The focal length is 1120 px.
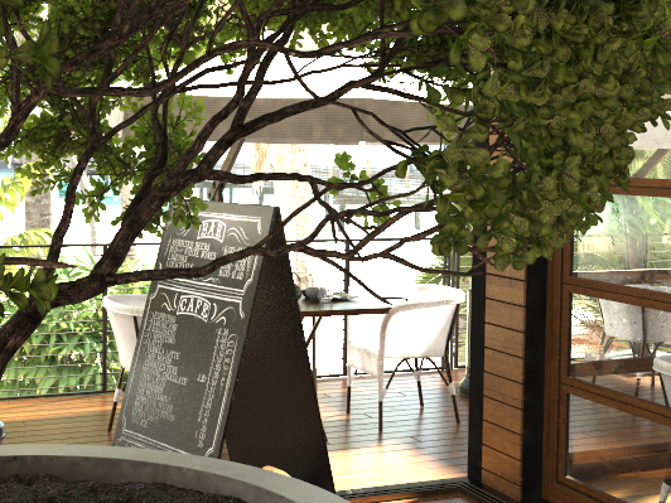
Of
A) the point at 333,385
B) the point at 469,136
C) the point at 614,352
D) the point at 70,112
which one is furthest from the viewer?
the point at 333,385

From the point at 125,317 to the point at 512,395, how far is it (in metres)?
2.07

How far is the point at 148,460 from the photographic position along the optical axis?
9.05 feet

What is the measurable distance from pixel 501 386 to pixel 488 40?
14.7ft

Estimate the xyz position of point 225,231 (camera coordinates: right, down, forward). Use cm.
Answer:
(-46, -8, 467)

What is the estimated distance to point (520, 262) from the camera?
4.57 feet

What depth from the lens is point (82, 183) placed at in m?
29.5

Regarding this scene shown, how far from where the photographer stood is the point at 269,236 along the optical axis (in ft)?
6.50

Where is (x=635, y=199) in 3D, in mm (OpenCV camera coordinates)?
(1225, -215, 4661)

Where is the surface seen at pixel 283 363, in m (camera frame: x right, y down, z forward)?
(-0.22, 0.48, 4.78)

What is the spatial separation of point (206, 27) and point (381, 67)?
113cm

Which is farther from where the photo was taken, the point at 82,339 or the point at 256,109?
the point at 82,339

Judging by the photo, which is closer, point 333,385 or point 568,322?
point 568,322

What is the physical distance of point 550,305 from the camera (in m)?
5.16

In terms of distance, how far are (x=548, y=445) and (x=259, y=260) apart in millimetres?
1702

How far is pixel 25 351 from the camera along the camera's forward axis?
11.6m

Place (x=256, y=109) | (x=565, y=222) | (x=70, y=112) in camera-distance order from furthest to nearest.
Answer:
1. (x=256, y=109)
2. (x=70, y=112)
3. (x=565, y=222)

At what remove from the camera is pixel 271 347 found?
4803 millimetres

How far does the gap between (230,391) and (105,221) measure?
5775 centimetres

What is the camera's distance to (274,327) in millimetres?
4744

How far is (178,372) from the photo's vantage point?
185 inches

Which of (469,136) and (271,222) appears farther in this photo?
(271,222)

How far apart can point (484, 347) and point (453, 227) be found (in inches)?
168
